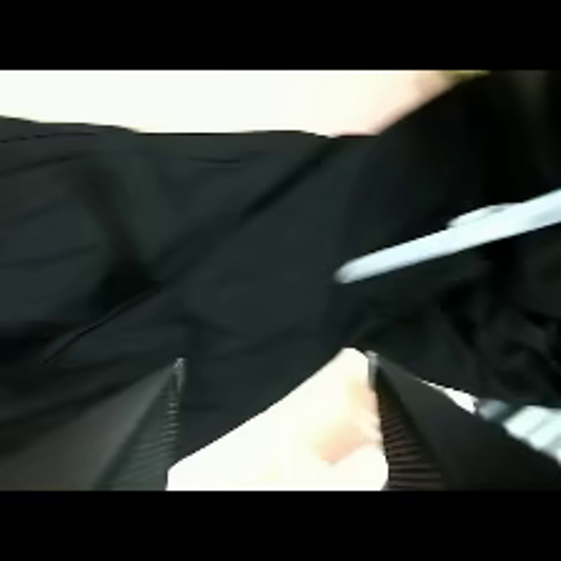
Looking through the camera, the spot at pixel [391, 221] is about 40.3 cm away.
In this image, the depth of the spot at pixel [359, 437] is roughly 41.0 cm.
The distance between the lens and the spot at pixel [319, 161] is 37.7 cm.
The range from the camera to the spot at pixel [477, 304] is 41.3 cm.
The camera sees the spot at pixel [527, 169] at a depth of 41.3 cm.
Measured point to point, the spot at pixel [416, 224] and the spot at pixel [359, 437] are 15.0 cm apart.
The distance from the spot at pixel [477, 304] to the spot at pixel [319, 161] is 14.8 cm.
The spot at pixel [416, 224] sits 40.7 cm from the camera.
